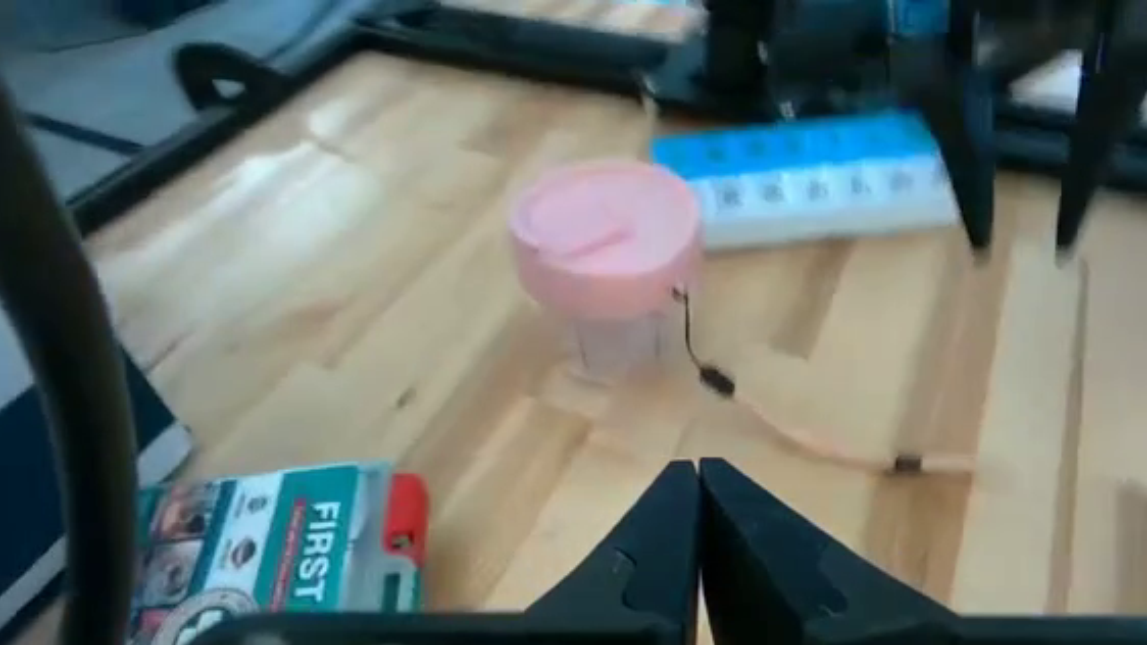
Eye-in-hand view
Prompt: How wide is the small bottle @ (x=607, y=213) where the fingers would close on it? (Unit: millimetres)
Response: Around 84 millimetres.

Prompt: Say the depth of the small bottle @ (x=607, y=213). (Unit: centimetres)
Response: Around 31 centimetres.

